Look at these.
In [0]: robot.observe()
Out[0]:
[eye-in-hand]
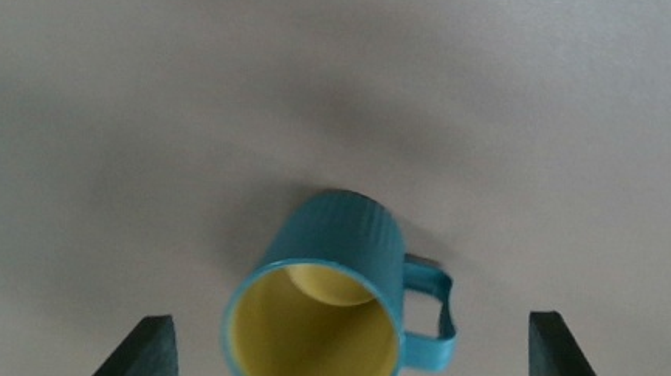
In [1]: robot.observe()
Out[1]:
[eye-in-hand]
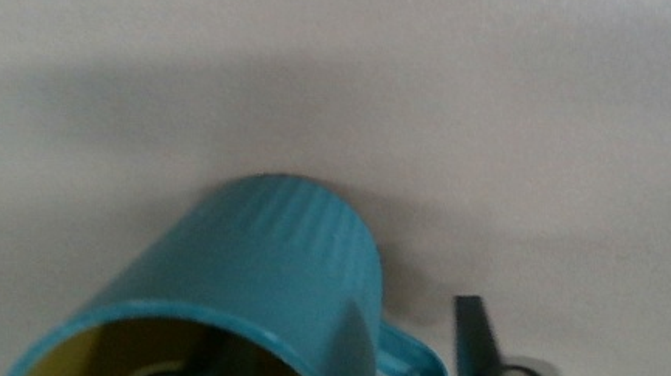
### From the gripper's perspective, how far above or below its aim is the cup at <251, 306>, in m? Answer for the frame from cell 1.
0.024 meters up

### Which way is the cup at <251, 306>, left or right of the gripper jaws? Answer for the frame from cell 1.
left

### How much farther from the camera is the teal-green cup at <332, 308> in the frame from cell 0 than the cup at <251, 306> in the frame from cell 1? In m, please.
0.235 meters

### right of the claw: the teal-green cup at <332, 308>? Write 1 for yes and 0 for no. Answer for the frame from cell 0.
0

